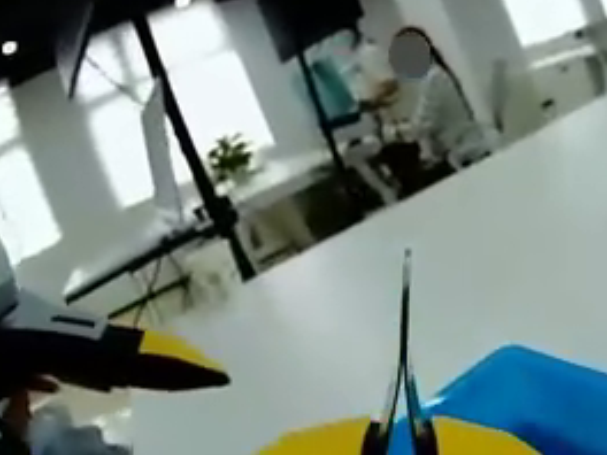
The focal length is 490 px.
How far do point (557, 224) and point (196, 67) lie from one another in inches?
162.19

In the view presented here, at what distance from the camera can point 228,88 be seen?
420.7cm

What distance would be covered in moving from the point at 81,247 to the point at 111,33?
1890 millimetres

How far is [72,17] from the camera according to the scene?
2.446 feet

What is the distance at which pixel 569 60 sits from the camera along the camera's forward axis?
2601 millimetres

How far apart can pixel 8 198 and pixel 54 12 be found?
11.745 ft

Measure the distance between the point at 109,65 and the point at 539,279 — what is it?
4.32m

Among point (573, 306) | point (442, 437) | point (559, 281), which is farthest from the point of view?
point (559, 281)

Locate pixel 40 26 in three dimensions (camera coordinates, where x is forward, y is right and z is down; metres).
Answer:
(3.443, -2.312, -1.594)

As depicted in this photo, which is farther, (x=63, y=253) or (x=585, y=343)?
(x=63, y=253)

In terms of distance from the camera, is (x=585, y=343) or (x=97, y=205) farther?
(x=97, y=205)

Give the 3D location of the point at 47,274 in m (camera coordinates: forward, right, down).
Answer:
(3.884, -2.288, 0.451)

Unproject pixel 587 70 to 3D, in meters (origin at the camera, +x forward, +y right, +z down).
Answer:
(2.488, 1.712, -0.955)

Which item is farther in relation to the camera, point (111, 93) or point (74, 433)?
point (111, 93)

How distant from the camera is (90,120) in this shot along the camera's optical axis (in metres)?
3.93

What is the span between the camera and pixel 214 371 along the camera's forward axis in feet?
0.76

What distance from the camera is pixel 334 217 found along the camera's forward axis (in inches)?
115.41

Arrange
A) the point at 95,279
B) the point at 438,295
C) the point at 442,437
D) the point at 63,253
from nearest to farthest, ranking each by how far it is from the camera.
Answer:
the point at 442,437 < the point at 438,295 < the point at 95,279 < the point at 63,253

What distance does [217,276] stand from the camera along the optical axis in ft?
2.21

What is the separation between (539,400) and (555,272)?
0.644ft

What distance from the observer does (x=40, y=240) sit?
3.86 meters

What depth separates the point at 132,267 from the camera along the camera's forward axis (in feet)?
2.48

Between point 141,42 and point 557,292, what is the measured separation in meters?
0.85
